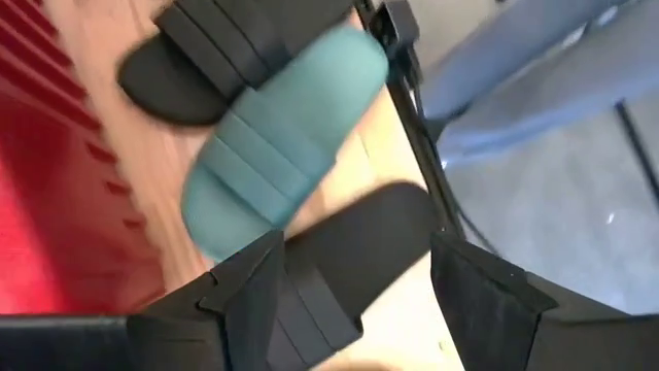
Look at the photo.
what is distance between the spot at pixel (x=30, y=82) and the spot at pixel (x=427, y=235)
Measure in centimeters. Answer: 30.2 centimeters.
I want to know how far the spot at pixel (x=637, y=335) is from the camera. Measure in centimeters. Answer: 4.3 centimeters.
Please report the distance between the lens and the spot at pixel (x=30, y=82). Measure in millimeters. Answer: 169 millimeters.
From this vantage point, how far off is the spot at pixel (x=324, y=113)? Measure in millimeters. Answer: 294 millimeters.
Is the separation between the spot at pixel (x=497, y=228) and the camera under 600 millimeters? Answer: No.
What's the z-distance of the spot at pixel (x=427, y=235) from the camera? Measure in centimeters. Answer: 31.5 centimeters.
